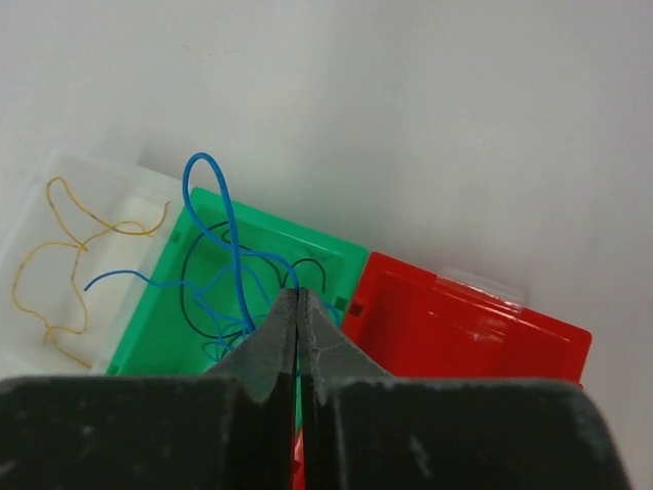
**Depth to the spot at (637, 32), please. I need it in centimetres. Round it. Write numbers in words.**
Thirty-four centimetres

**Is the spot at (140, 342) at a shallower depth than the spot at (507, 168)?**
Yes

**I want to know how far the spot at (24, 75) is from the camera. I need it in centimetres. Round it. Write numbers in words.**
Forty-three centimetres

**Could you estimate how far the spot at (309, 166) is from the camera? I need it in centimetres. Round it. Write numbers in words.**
Thirty-six centimetres

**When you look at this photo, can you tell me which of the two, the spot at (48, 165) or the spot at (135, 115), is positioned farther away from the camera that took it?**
The spot at (135, 115)

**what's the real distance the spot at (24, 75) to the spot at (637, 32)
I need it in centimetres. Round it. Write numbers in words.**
Fifty-four centimetres

